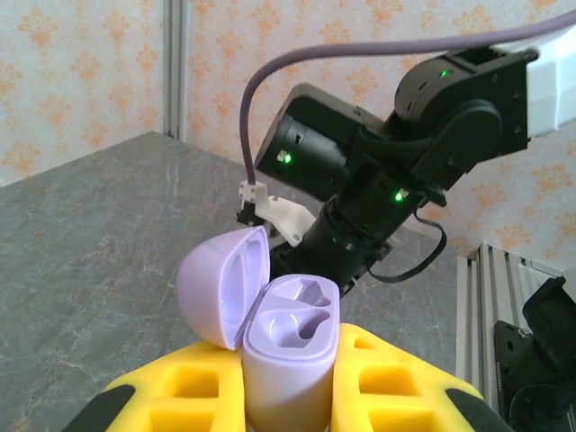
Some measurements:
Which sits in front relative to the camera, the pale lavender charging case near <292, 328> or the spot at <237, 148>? The pale lavender charging case near <292, 328>.
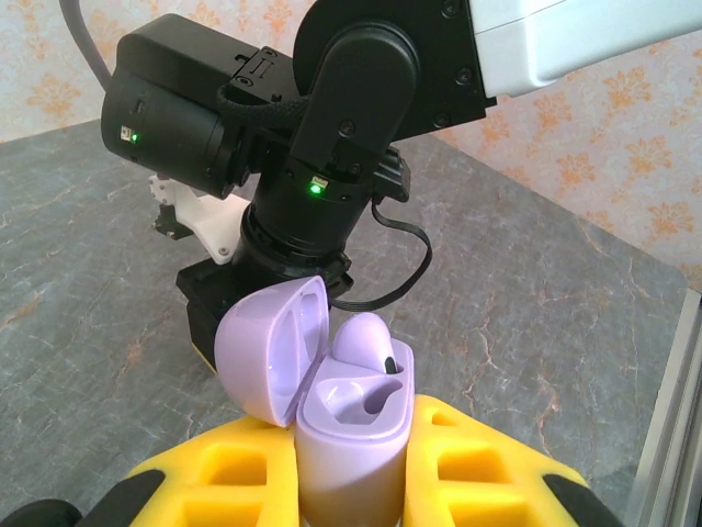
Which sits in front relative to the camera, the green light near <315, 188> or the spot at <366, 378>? The spot at <366, 378>.
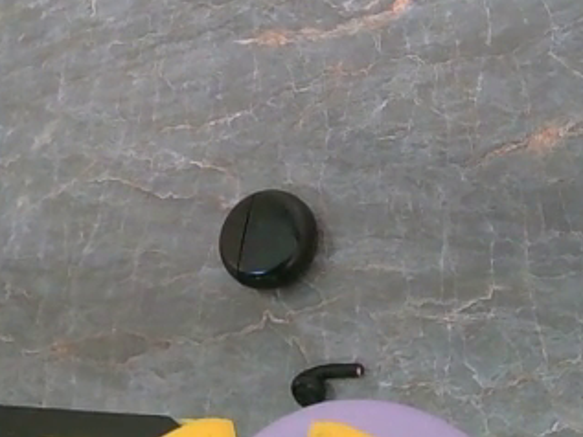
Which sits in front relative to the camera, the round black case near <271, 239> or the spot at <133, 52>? The round black case near <271, 239>.
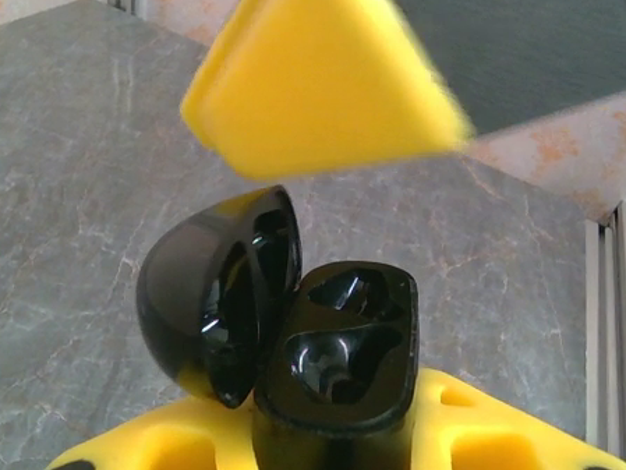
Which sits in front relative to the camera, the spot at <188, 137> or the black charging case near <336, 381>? The black charging case near <336, 381>.
